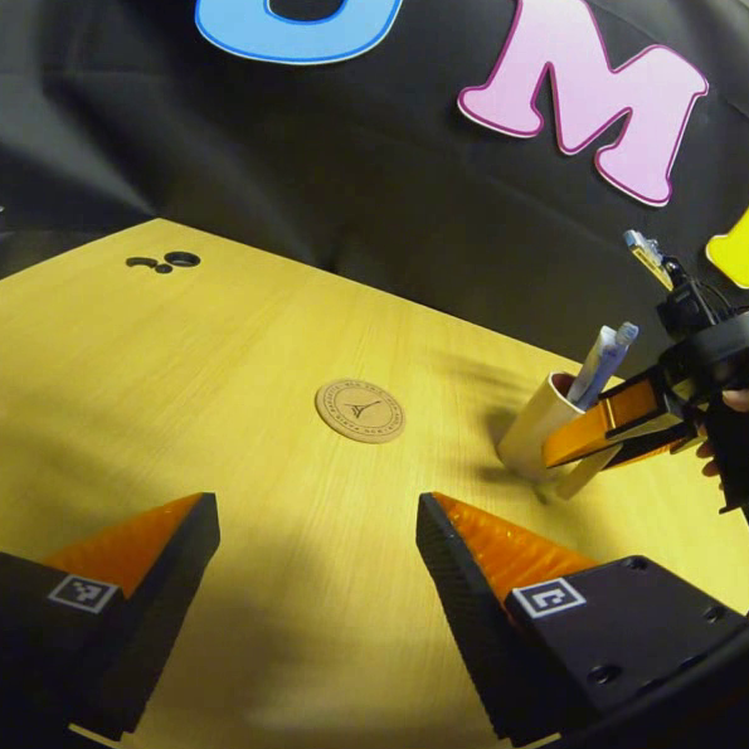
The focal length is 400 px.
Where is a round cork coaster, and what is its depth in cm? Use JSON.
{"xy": [360, 411], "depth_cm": 37.5}
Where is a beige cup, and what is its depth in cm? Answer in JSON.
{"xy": [545, 413], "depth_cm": 32.6}
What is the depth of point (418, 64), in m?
0.405
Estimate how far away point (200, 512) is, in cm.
12.6
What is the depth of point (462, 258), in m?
0.578
